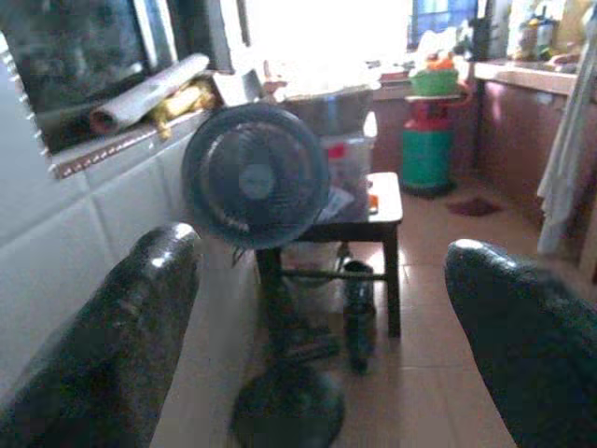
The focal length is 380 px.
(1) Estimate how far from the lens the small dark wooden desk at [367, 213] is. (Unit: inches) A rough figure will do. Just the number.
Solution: 38
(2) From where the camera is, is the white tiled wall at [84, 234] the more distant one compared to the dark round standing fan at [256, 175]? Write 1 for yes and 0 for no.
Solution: 0
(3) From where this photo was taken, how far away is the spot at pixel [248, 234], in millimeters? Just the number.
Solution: 635
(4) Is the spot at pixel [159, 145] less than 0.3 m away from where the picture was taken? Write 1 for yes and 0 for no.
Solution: 0
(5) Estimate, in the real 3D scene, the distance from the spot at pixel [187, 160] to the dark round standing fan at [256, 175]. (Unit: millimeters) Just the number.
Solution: 109
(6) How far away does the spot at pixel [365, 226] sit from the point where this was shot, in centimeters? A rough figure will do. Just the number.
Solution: 98
